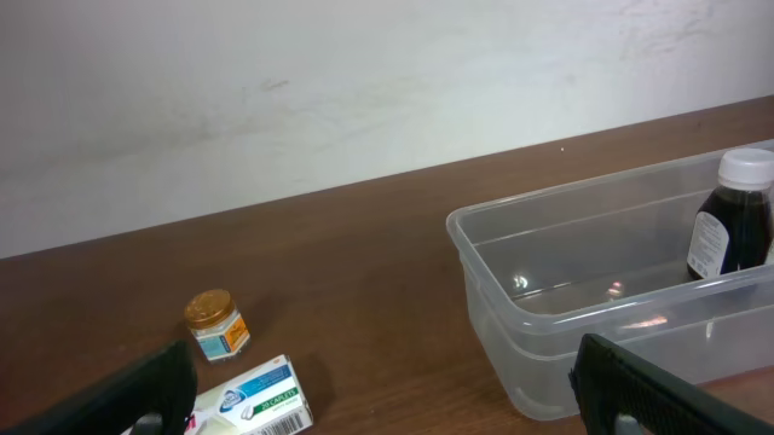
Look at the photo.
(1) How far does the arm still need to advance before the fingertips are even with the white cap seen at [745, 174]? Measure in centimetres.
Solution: 18.6 centimetres
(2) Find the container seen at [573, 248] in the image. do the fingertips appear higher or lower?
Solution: lower
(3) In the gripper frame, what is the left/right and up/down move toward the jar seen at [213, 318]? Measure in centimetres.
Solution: left: 14.0 centimetres; down: 13.8 centimetres
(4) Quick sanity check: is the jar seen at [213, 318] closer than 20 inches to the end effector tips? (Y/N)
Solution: Y
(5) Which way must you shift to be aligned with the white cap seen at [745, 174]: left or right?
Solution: right
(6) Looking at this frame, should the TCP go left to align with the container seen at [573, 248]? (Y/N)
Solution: N
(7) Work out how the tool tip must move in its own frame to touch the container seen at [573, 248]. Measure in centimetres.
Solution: right: 15.8 centimetres; down: 9.8 centimetres; forward: 21.9 centimetres
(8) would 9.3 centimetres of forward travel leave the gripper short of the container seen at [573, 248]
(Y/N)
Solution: Y
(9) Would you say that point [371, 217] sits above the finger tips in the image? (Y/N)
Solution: Y
